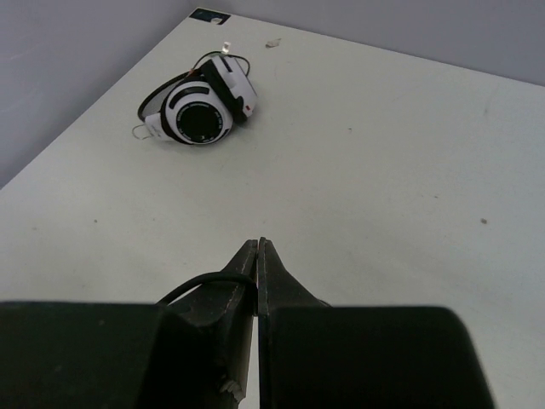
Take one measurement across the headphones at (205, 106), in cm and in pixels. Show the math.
Actual size ≈ 10.4 cm
Edge pixels: (183, 74), (225, 135)
Apparent size = √((225 - 183)² + (135 - 74)²) = 74 px
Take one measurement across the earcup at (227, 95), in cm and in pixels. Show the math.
Actual size ≈ 9.8 cm
Edge pixels: (205, 62), (245, 120)
Apparent size = √((245 - 205)² + (120 - 62)²) = 70 px
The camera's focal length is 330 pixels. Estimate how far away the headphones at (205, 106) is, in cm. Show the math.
Depth = focal length × actual size / apparent size = 330 × 10.4 / 74 = 46.4 cm
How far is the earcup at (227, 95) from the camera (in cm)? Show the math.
Depth = focal length × actual size / apparent size = 330 × 9.8 / 70 = 46.2 cm
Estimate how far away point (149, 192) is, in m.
0.517
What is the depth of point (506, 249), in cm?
34.6
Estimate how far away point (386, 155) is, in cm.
43.9
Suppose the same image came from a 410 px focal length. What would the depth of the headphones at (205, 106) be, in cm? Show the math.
Depth = focal length × actual size / apparent size = 410 × 10.4 / 74 = 57.6 cm
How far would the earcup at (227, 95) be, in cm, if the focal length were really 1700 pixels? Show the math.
Depth = focal length × actual size / apparent size = 1700 × 9.8 / 70 = 238.0 cm
